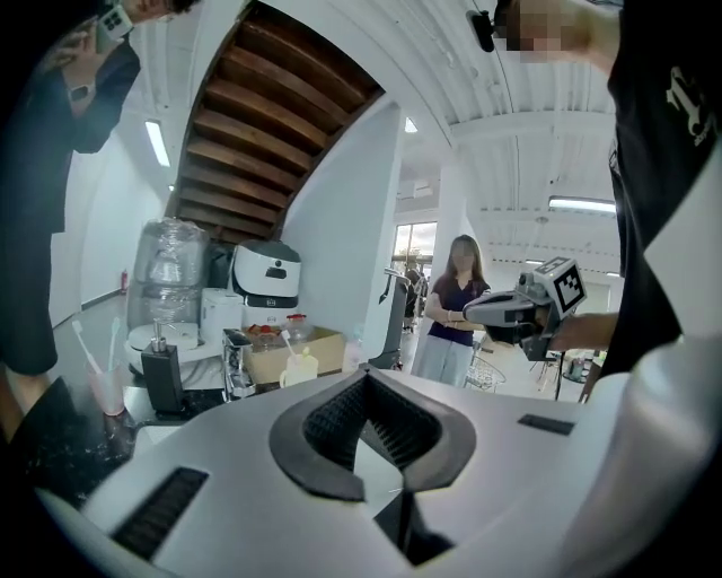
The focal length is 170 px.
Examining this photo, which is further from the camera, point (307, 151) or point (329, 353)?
point (307, 151)

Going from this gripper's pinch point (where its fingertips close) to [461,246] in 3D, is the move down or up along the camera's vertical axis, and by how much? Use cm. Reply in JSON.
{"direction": "up", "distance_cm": 33.1}

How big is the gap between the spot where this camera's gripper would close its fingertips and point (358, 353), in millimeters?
467

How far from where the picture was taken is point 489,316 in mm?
219

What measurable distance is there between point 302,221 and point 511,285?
20.917 ft

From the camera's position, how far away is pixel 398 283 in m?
1.62

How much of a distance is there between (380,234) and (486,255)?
205.16 inches

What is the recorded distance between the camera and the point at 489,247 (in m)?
4.16

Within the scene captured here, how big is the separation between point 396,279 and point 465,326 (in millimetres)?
792

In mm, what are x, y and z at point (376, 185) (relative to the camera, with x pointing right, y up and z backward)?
(90, 699, -1073)

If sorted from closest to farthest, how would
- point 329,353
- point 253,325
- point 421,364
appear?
1. point 329,353
2. point 253,325
3. point 421,364

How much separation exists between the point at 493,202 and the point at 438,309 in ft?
8.64

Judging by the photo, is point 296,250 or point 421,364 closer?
point 421,364

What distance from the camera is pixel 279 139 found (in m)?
1.19

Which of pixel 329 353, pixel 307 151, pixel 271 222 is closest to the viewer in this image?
pixel 329 353

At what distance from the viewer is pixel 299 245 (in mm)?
1751

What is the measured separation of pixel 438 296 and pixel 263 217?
6.919ft

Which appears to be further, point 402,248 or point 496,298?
point 402,248

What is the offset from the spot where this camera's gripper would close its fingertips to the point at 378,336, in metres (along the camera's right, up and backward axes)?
(0.129, -0.396, -1.372)

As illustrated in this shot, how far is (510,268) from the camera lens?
470.7 cm

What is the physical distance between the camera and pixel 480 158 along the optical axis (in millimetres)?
1521

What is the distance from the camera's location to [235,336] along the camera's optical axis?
0.30 m

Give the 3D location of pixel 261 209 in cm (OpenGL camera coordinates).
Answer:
(-124.5, 94.6, -179.4)

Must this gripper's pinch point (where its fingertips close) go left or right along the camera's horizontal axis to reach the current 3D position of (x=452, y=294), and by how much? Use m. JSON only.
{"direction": "right", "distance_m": 0.591}

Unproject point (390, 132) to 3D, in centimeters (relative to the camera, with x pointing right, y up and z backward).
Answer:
(21.3, 118.5, -103.4)

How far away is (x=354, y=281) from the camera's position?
1.10 m

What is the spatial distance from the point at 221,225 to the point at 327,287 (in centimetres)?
168.8
